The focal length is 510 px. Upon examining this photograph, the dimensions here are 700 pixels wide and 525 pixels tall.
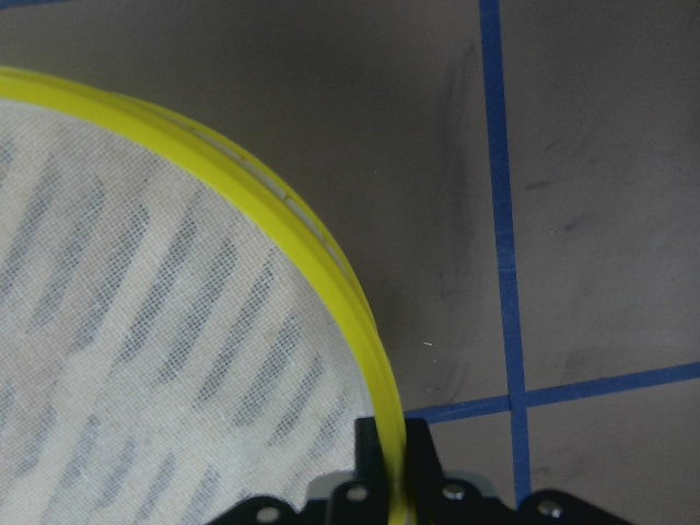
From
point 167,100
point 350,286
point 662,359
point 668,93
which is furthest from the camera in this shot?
point 662,359

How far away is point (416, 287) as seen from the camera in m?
0.268

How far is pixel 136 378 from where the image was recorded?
6.40 inches

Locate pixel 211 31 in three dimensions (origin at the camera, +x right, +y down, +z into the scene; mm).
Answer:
(-68, -107, 236)

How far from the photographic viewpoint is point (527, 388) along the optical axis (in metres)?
0.285

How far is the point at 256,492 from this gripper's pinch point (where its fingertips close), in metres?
0.048

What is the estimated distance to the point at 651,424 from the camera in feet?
0.972

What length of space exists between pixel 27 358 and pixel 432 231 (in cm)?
18.3

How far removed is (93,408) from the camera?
0.544 ft

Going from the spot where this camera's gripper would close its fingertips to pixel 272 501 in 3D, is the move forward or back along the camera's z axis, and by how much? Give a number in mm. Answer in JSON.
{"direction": "back", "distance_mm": 52}

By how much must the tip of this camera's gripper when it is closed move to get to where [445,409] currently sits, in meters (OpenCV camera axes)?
(0.039, 0.024, 0.123)

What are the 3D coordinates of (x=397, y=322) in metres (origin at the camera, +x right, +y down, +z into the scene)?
(0.022, 0.034, 0.270)

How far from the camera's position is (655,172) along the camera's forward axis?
0.268 m

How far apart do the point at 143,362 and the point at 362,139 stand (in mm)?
147

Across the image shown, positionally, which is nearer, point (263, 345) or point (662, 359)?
point (263, 345)

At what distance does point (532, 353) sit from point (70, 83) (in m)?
0.252

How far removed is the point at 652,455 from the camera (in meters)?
0.300

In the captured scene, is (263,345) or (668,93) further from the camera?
(668,93)

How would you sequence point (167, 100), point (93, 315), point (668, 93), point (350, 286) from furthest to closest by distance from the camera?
point (668, 93), point (167, 100), point (93, 315), point (350, 286)

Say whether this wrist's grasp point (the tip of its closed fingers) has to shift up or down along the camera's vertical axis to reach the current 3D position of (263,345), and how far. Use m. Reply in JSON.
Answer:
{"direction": "up", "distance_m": 0.033}

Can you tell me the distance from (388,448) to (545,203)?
17.8 cm

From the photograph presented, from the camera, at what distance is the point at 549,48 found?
9.90 inches

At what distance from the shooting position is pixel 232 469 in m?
0.168

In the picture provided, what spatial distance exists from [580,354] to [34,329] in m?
0.261

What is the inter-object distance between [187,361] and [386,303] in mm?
128

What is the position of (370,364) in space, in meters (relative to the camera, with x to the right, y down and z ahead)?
(0.003, 0.026, 0.127)

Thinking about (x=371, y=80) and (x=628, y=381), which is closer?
(x=371, y=80)
